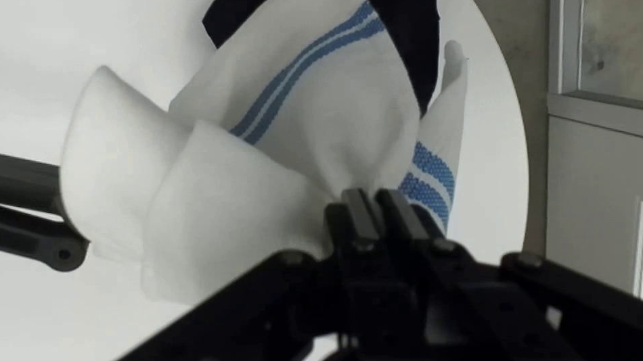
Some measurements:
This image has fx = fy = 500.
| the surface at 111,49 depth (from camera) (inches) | 19.6 |
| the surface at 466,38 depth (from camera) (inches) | 24.2 |
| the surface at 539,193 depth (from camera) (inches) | 67.7 |
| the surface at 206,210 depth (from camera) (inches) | 6.9 |
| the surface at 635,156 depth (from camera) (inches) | 53.5 |
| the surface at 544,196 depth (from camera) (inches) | 68.1 |
